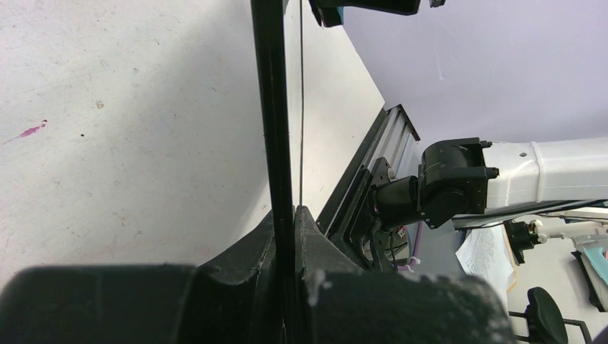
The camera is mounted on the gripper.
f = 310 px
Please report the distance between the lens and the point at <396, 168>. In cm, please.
54.7
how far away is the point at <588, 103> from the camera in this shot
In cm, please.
52.0
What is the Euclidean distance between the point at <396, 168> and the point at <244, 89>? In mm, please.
331
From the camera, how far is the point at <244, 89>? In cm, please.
31.6
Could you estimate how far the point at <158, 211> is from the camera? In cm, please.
21.3
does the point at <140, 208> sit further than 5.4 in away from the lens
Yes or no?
Yes
